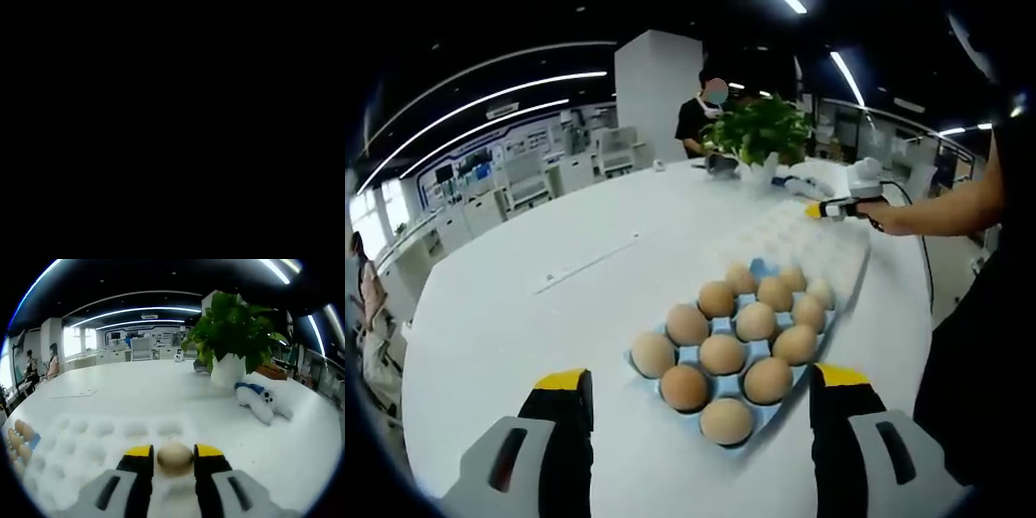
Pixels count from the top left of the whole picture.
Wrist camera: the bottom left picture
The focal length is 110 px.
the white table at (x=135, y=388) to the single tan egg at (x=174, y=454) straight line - 30.3 centimetres
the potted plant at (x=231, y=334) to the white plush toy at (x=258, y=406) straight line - 19.7 centimetres
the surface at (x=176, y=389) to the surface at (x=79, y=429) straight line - 29.2 centimetres
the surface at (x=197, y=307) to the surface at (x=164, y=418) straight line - 521.0 centimetres
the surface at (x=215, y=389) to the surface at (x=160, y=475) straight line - 32.5 centimetres
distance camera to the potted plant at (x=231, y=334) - 24.3 centimetres
